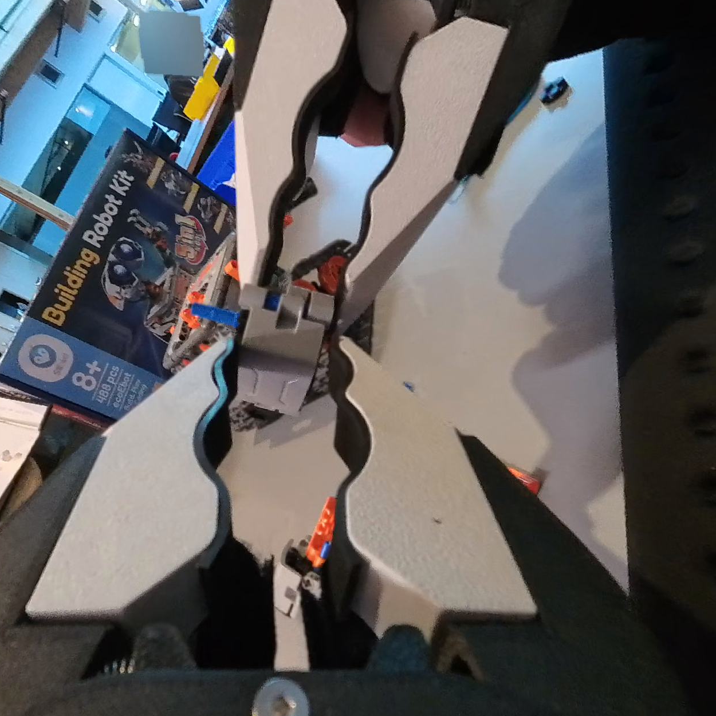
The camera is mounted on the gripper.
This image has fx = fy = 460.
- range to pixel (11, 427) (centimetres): 36.2
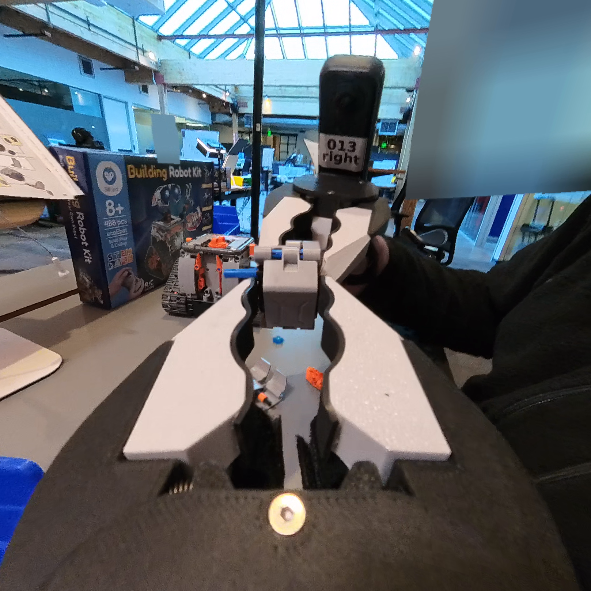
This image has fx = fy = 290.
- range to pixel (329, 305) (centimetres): 11.3
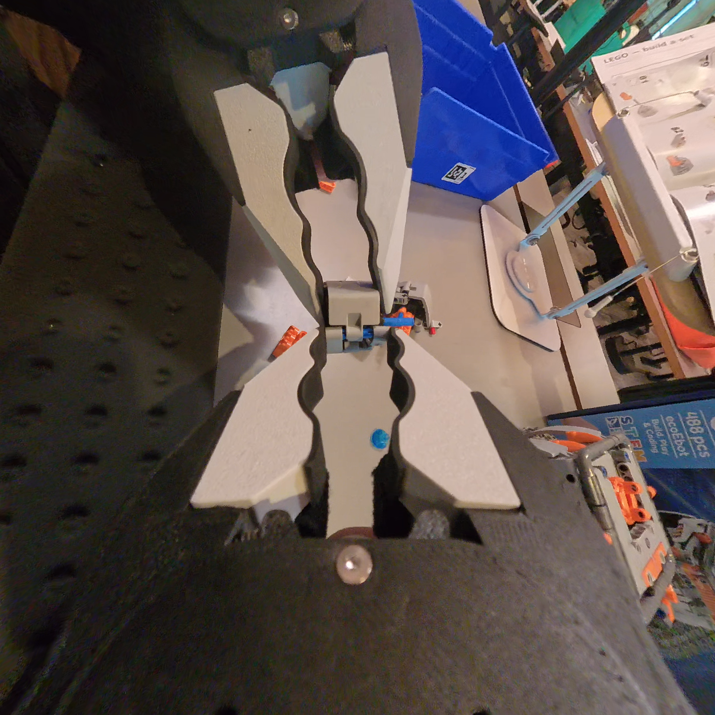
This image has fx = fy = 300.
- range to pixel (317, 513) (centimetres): 20.2
